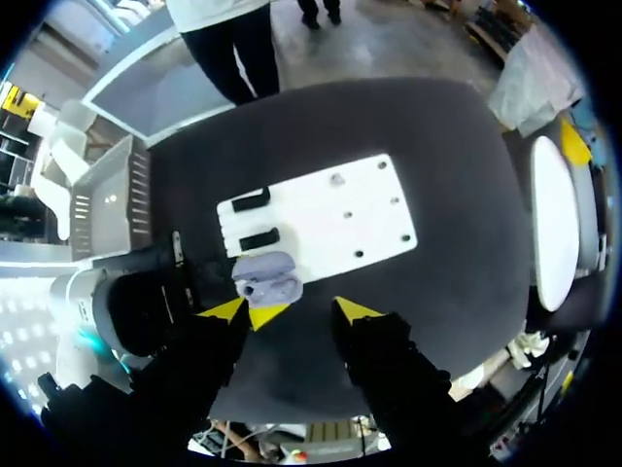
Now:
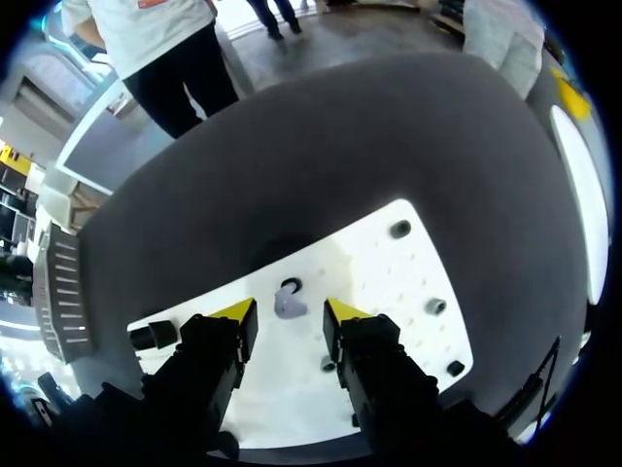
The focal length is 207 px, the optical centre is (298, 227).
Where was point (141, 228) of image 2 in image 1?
[238, 144]
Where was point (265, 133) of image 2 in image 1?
[325, 111]
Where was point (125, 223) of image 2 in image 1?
[220, 141]
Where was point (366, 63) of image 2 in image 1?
[385, 81]
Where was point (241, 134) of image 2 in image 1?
[312, 107]
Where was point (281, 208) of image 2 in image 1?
[331, 147]
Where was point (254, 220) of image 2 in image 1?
[318, 150]
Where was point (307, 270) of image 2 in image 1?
[341, 173]
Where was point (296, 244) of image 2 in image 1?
[337, 163]
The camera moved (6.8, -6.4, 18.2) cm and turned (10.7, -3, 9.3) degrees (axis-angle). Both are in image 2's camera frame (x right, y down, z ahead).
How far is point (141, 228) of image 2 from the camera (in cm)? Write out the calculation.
Same point in image 1: (238, 144)
Lens distortion: too large to triangulate
Depth by eye ≈ 17.8 cm
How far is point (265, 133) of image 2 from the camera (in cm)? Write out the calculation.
Same point in image 1: (325, 111)
Lens distortion: too large to triangulate
Depth by eye ≈ 17.5 cm
